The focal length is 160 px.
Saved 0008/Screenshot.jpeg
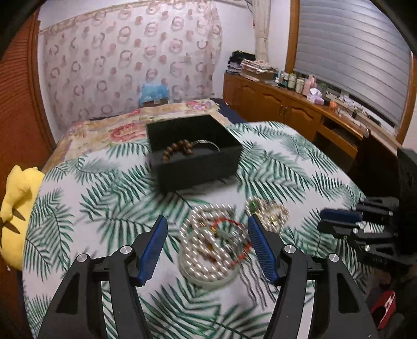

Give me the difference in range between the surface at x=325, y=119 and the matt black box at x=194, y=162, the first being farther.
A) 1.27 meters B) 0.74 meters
B)
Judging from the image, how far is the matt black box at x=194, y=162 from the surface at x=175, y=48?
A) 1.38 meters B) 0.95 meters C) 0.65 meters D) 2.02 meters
D)
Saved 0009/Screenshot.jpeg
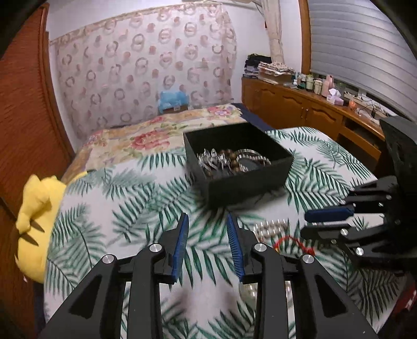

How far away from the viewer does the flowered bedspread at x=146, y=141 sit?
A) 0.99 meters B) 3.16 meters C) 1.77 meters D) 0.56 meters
A)
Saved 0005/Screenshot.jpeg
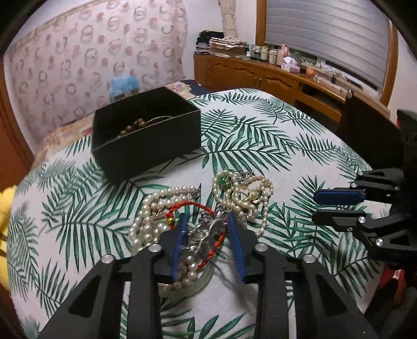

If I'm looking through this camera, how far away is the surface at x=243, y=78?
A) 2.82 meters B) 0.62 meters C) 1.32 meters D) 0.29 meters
C)
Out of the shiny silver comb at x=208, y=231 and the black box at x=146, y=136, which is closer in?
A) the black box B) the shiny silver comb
B)
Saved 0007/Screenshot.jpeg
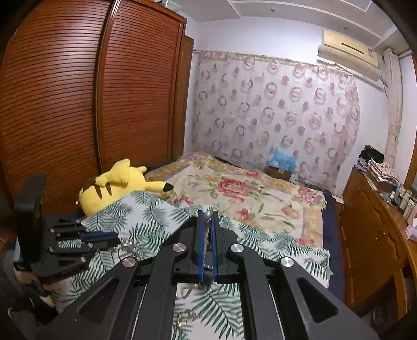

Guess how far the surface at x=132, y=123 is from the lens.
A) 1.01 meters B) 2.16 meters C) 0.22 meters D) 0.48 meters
A)
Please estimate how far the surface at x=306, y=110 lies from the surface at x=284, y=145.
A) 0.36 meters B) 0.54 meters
B)
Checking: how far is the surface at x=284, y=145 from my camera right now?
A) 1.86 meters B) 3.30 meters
A)
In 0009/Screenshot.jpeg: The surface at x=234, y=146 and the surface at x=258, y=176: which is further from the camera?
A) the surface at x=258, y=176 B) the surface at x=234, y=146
B)
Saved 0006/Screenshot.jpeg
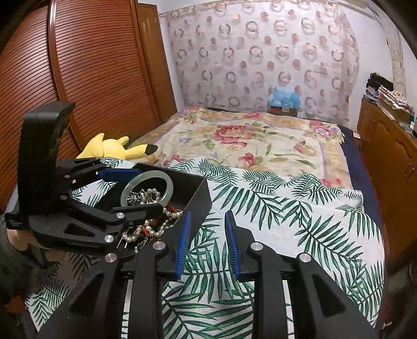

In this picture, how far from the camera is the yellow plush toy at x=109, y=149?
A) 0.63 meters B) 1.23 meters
A)
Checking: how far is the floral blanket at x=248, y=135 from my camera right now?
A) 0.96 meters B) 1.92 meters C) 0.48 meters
A)
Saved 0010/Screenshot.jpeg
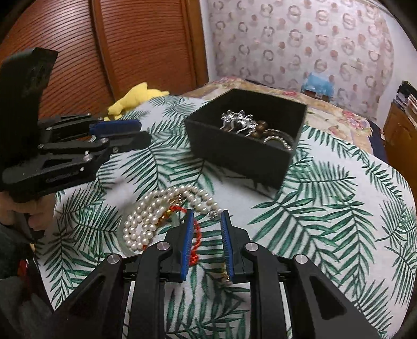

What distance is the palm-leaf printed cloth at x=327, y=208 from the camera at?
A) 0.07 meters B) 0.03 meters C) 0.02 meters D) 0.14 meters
D)
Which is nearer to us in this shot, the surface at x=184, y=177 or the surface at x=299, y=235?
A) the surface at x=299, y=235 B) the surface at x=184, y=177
A)
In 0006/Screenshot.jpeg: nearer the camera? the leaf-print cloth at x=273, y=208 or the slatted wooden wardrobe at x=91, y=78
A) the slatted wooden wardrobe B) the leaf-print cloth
B)
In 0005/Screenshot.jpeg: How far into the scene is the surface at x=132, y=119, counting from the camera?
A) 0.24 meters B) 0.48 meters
A)
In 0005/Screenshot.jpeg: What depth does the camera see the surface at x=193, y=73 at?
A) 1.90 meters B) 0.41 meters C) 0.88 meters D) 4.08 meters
A)
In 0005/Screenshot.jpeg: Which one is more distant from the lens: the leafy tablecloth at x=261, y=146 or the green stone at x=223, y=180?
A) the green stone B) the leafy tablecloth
B)
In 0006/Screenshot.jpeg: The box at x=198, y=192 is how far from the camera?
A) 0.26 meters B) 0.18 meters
B)
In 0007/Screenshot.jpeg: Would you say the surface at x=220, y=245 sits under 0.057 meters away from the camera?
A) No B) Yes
A)
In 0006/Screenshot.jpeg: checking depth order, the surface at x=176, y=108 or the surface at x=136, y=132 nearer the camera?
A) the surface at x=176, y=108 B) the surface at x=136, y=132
B)
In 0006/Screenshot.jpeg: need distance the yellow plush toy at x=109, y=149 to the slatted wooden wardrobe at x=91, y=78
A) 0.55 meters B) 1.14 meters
A)
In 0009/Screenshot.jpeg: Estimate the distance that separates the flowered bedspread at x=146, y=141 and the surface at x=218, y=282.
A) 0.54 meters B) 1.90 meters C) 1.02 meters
C)
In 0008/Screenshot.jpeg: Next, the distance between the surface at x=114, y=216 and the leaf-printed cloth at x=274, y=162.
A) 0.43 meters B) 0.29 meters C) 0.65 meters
B)
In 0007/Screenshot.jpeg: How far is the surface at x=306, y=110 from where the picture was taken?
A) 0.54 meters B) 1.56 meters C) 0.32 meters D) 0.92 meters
B)
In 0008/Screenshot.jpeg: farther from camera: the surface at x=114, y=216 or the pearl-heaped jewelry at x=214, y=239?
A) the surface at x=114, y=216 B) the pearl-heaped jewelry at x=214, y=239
A)
